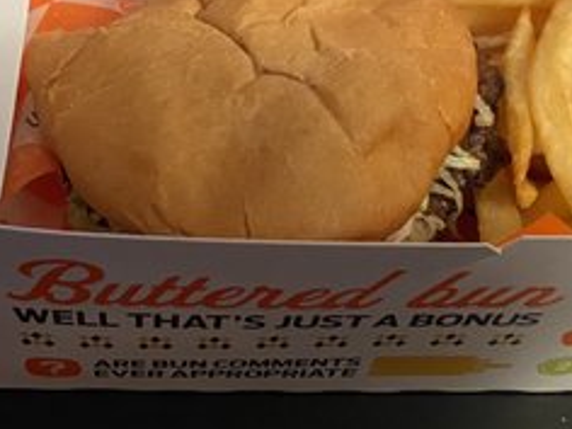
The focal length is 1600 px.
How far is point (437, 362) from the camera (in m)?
0.35
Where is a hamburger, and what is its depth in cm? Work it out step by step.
Position in the image: (272, 86)
Opposite edges: (35, 95), (490, 76)
Size in pixels = sqrt((490 - 35)**2 + (95 - 76)**2) = 455 px
Actual size ~ 9.8 cm
Distance from the camera = focal length * actual size / size in pixels = 1600 * 9.8 / 455 = 34.5 cm
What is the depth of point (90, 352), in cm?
34.3
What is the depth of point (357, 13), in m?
0.35
